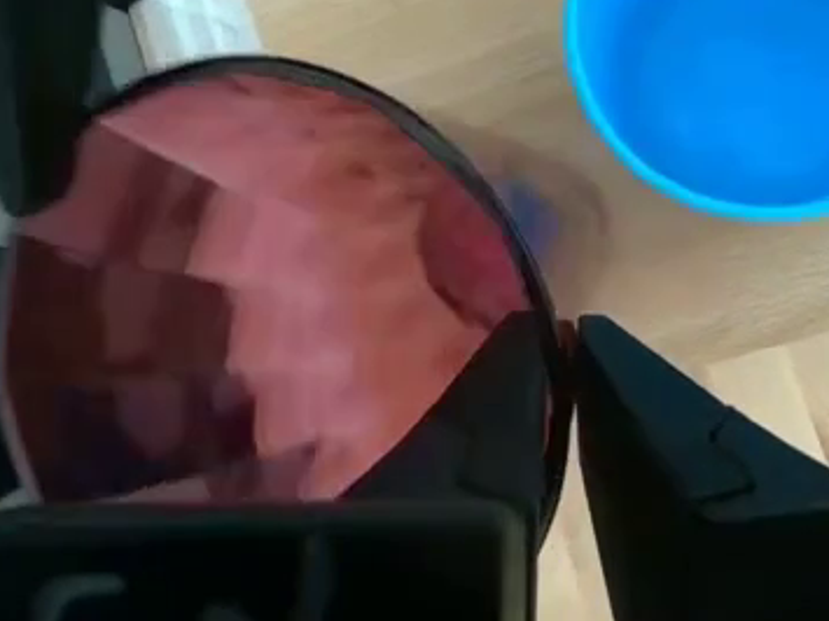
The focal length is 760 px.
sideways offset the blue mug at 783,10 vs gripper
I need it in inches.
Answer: right by 2.8in
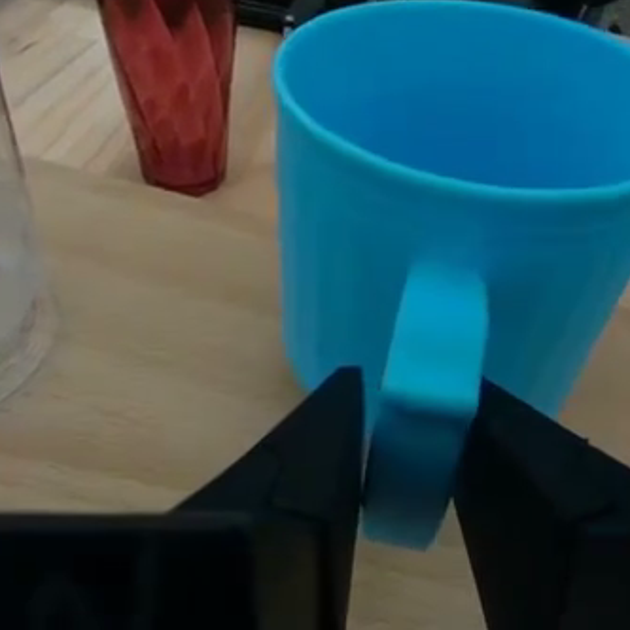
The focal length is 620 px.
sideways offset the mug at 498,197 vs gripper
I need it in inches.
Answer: right by 0.5in
